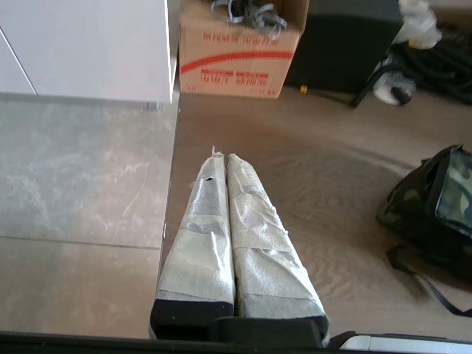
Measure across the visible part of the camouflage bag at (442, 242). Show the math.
Physical size ≈ 33.9 cm
Endpoints: (442, 150), (442, 304)
Size in pixels = 304 - 150 = 154 px
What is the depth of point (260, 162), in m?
0.878
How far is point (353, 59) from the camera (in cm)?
89.6
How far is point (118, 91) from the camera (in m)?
0.803
